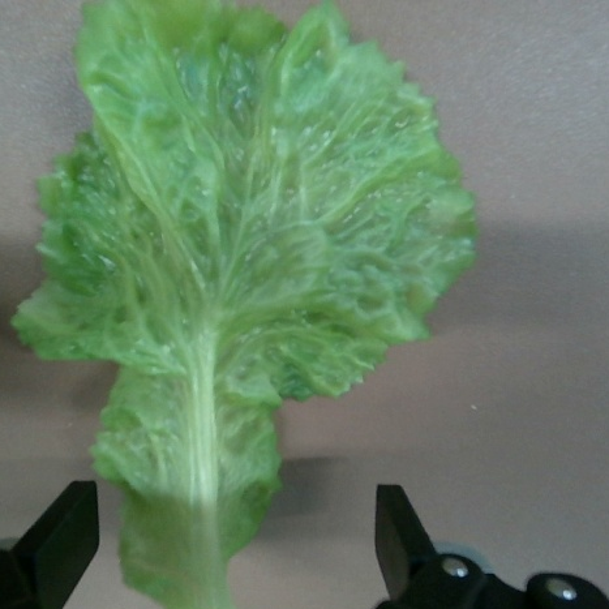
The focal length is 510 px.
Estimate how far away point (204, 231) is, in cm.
12.6
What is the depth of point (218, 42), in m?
0.123
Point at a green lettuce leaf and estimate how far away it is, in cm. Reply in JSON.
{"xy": [247, 261], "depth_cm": 12.9}
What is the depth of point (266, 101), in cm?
12.5
